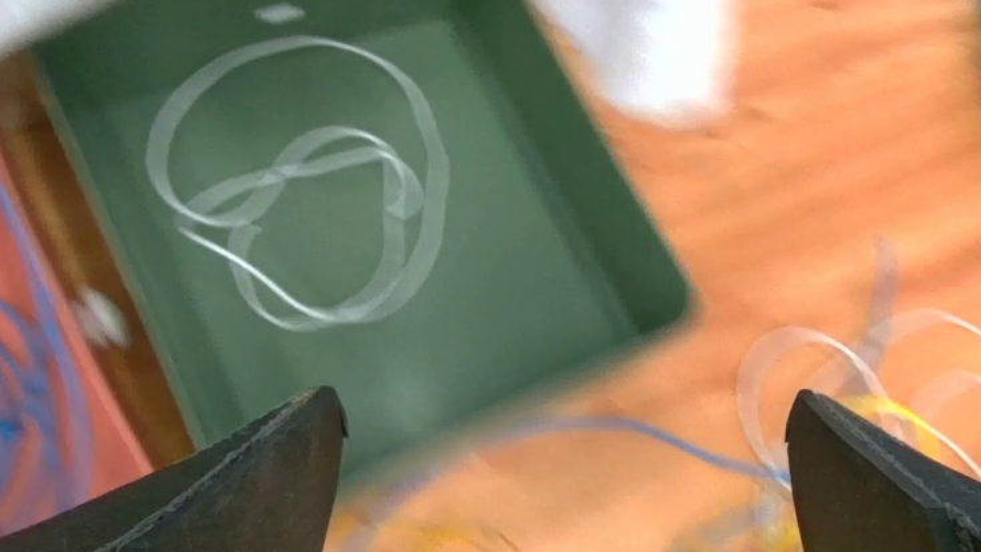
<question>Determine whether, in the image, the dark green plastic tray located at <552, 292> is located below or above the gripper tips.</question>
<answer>Above.</answer>
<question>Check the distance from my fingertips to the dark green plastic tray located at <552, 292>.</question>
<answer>About 0.233 m.</answer>
